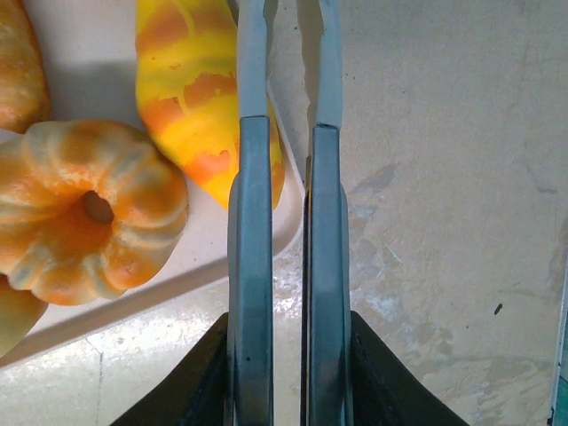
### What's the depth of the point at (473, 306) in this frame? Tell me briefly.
Estimated at 26.1 centimetres.

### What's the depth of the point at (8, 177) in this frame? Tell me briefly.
Estimated at 13.9 centimetres.

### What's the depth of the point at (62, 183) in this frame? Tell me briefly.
Estimated at 14.6 centimetres.

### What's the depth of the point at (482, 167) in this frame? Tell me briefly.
Estimated at 23.4 centimetres.

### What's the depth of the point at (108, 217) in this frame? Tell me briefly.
Estimated at 18.5 centimetres.

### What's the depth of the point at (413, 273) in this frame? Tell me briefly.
Estimated at 24.3 centimetres.

